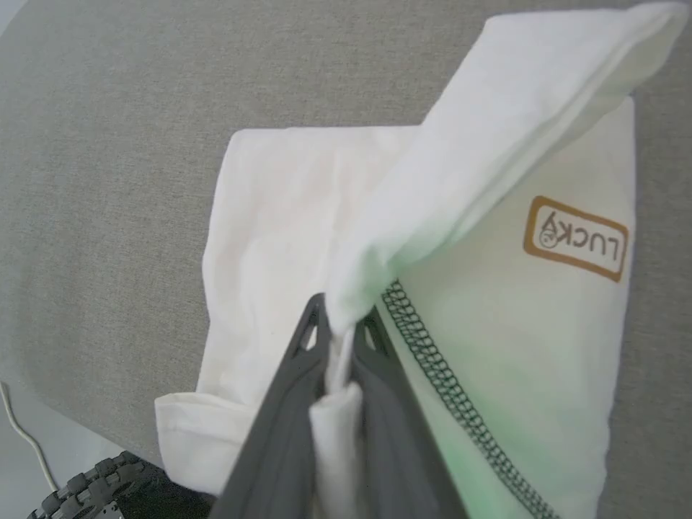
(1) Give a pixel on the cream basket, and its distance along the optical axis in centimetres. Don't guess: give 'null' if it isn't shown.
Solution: null
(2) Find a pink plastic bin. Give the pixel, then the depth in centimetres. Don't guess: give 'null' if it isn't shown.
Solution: null
